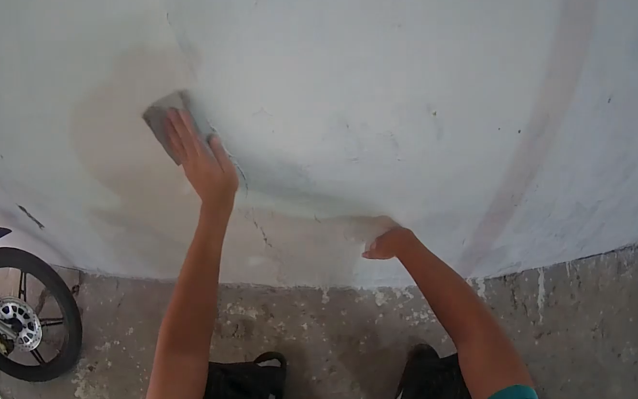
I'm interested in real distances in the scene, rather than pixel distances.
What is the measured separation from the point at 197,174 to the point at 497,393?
48.2cm

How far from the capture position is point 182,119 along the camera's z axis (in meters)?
0.380

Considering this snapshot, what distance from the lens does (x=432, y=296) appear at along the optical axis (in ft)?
1.310

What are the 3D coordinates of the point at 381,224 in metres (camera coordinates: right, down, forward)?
(0.130, 0.053, 0.607)

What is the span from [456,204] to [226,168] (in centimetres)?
43.2

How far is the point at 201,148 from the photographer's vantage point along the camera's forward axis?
1.332ft

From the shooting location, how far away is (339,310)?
0.831 meters

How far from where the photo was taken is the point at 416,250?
1.602ft

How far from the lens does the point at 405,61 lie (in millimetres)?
319

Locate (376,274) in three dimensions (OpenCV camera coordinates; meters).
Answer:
(0.174, 0.222, 0.858)

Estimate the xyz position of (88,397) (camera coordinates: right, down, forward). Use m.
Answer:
(-0.781, 0.713, 0.620)

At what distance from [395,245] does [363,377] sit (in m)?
0.438

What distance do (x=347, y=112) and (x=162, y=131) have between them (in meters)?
0.270

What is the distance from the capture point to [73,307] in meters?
0.730

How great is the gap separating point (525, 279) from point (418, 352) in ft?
1.499

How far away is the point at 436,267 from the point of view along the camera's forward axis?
0.431 metres

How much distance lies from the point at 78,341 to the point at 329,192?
1.073 metres

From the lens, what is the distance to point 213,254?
0.384 meters
